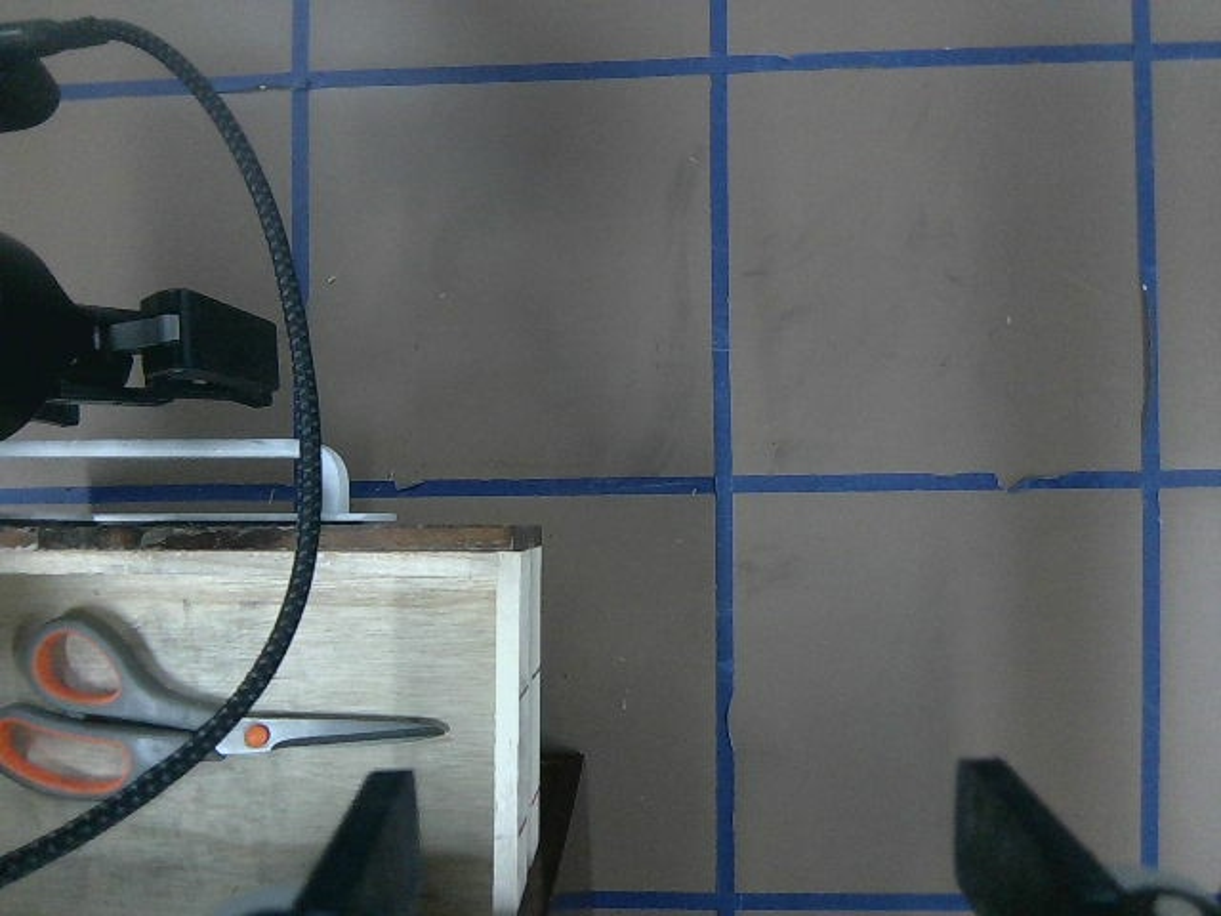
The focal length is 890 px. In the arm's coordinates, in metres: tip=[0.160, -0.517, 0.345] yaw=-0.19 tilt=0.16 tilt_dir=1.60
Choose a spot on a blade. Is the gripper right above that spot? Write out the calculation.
Blade: at (256, 735)
Going straight down, the gripper lands at: (664, 593)
Offset right in the picture ≈ -0.180 m
Offset up in the picture ≈ -0.046 m
Picture right, in the arm's axes = (cos(yaw), sin(yaw)) = (cos(-0.19), sin(-0.19)) = (0.982, -0.189)
Picture up, in the arm's axes = (-sin(yaw), cos(yaw)) = (0.189, 0.982)
Move = offset right × picture right + offset up × picture up = -0.180 × (0.982, -0.189) + (-0.046) × (0.189, 0.982) = (-0.185, -0.011) m
New position = tip + move = (0.160, -0.517) + (-0.185, -0.011) = (-0.025, -0.528) m
Distance to move = √((-0.185)² + (-0.011)²) = 0.185 m
Lined up (within 0.02 m)? 0.185 ≥ 0.02, so no
